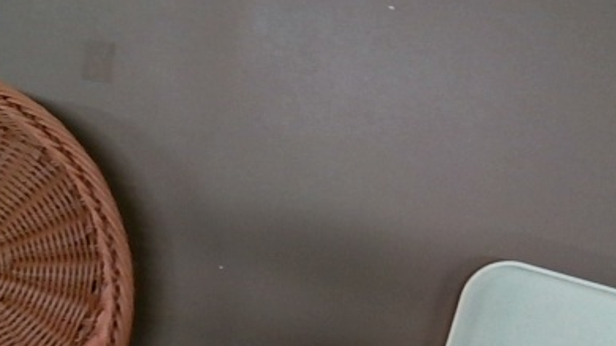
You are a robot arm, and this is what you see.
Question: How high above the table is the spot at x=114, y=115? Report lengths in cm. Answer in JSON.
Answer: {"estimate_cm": 0.0}

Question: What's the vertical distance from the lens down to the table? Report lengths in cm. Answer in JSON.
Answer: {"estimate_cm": 44.4}

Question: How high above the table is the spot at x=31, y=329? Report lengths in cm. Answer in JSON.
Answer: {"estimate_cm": 1.5}

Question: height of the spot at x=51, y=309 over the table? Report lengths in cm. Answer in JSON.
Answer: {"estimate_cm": 1.6}

